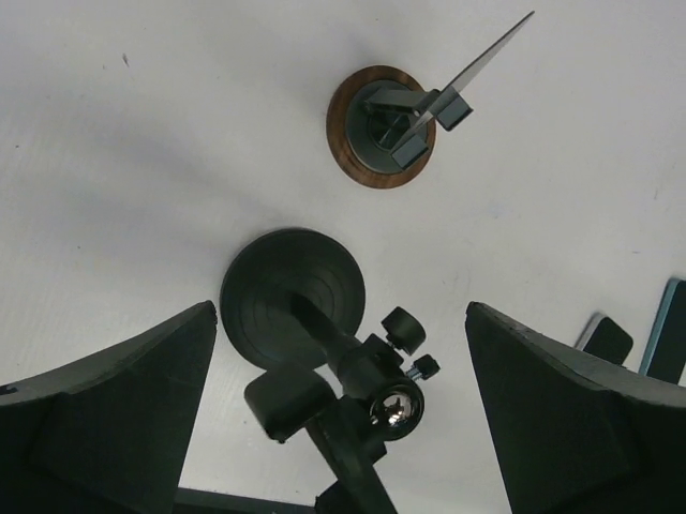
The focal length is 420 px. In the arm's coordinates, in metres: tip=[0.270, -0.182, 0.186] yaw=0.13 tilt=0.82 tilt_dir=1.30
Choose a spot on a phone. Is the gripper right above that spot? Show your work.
Phone: pixel (604, 339)
Where the gripper would land: (255, 255)
Gap right in the image ~ 0.376 m
Gap up in the image ~ -0.113 m
Image right, in the arm's axes = (cos(yaw), sin(yaw)) = (cos(0.13), sin(0.13)) = (0.992, 0.130)
Image up, in the arm's axes = (-sin(yaw), cos(yaw)) = (-0.130, 0.992)
Move = gap right * image right + gap up * image up = 0.376 * (0.992, 0.130) + (-0.113) * (-0.130, 0.992) = (0.388, -0.063) m
Target = tip + move = (0.270, -0.182) + (0.388, -0.063) = (0.658, -0.245) m
Distance to move = sqrt(0.388**2 + (-0.063)**2) = 0.393 m
Lined up (within 0.02 m)? 0.393 >= 0.02, so no
